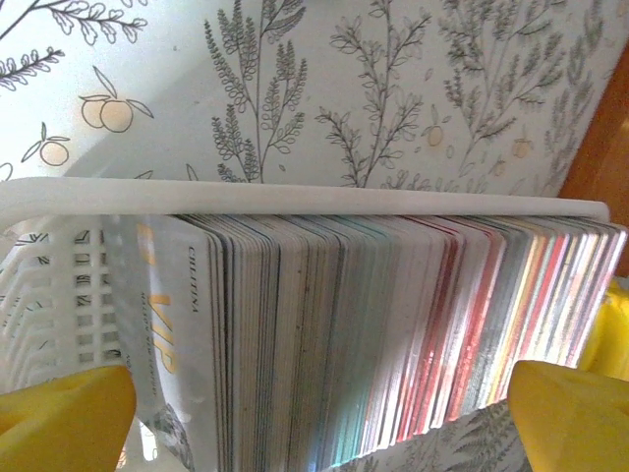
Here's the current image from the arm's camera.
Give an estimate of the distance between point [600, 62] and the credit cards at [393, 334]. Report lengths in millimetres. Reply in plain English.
My estimate is 219 millimetres.
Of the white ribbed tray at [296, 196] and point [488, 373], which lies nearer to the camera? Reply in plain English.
The white ribbed tray at [296, 196], it seems.
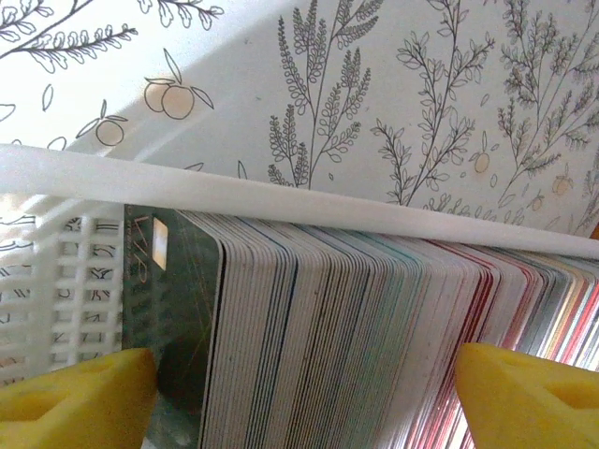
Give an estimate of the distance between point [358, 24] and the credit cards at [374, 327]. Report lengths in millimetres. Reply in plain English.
My estimate is 96 millimetres.
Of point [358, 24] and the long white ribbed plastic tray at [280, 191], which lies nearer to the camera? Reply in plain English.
The long white ribbed plastic tray at [280, 191], it seems.
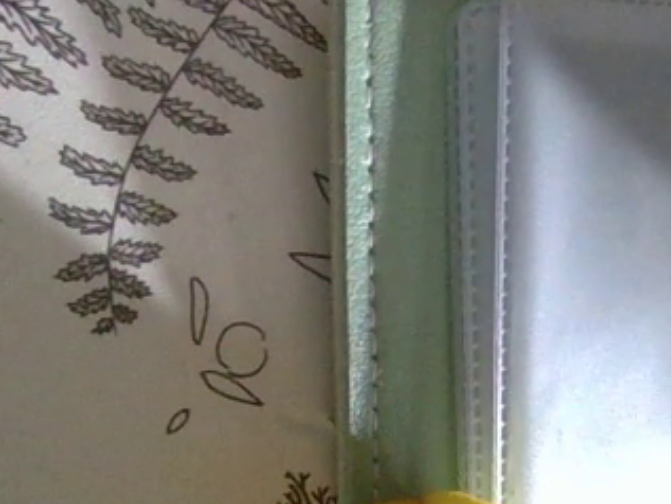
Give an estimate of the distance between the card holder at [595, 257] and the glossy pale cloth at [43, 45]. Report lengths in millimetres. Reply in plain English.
My estimate is 64 millimetres.
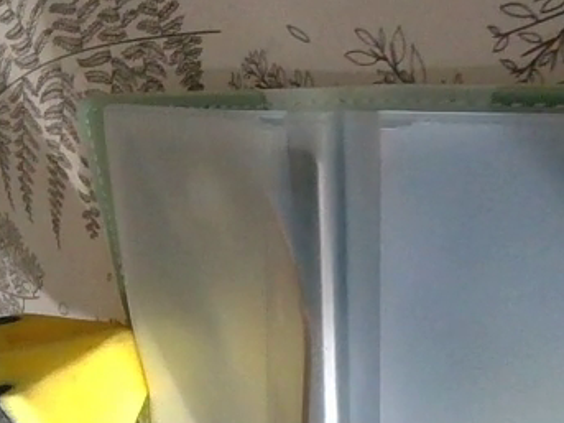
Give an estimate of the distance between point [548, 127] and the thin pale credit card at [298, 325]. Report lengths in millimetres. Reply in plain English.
My estimate is 57 millimetres.
